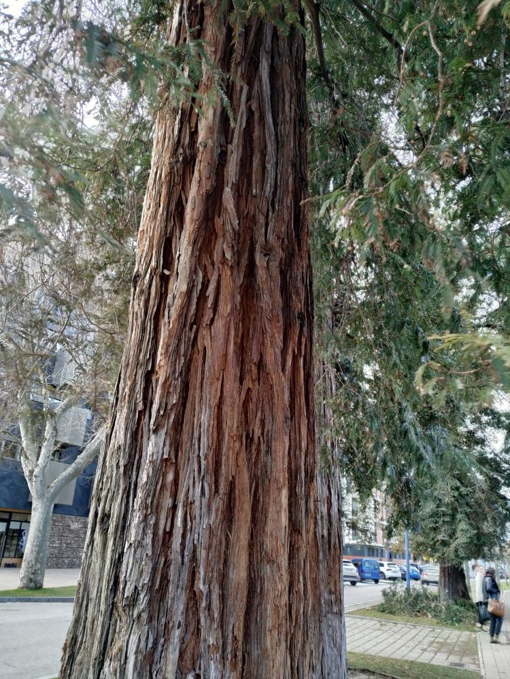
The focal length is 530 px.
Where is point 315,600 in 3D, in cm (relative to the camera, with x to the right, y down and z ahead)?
(31, 135, 272)

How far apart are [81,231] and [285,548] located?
4.20 metres

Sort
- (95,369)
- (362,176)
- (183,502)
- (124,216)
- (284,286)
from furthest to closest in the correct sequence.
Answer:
(95,369) → (124,216) → (362,176) → (284,286) → (183,502)

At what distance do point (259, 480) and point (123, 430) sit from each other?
0.70 meters

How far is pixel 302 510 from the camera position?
2646 mm

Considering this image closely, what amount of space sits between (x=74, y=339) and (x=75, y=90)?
12.5ft

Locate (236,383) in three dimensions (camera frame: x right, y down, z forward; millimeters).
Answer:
(-89, 216, 2600)

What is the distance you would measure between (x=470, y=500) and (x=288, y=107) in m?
14.3

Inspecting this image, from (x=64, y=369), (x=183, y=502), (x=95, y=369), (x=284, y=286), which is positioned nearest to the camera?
(x=183, y=502)

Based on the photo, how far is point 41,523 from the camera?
47.4 feet

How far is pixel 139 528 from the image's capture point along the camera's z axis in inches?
89.9

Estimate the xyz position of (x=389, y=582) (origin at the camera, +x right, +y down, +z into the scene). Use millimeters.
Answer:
(9234, 16762, 36219)

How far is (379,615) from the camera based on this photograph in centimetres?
1564

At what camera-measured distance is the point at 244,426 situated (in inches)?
101

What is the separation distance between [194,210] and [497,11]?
1.86 metres

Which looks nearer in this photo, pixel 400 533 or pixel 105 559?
pixel 105 559

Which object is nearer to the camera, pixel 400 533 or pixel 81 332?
pixel 81 332

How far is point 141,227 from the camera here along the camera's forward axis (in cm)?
313

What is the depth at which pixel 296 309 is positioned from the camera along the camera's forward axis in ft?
9.64

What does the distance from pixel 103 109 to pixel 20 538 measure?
75.9ft

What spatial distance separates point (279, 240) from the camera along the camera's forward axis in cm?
295

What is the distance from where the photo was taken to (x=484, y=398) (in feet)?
5.81

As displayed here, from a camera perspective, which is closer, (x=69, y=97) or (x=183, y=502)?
(x=183, y=502)
